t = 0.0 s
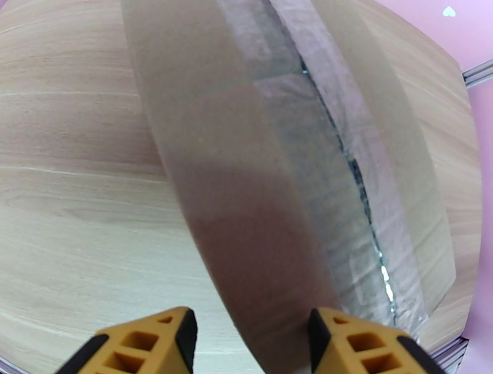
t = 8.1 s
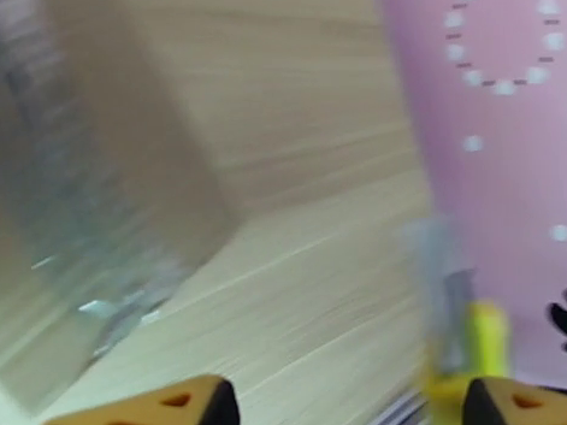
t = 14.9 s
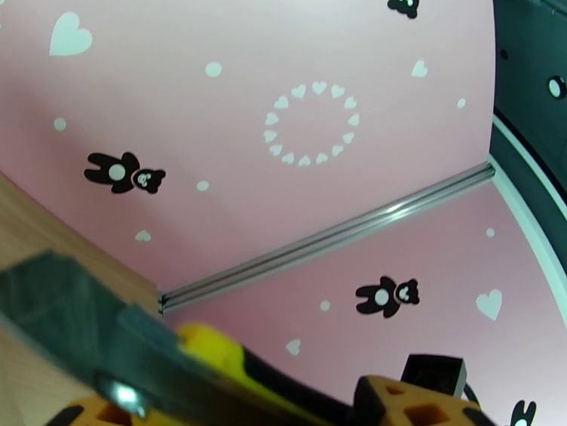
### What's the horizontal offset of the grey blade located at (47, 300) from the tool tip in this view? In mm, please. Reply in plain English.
It comes to 35 mm to the left.

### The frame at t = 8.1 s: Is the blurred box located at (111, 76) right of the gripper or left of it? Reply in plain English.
Confirmed: left.

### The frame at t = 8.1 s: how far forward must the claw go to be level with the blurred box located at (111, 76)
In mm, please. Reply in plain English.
122 mm.

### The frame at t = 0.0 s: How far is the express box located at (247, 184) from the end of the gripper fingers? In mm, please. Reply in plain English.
Something like 51 mm.

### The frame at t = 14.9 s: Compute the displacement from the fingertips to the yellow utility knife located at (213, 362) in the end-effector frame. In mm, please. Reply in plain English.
13 mm to the left, 39 mm up and 21 mm back in the gripper frame.

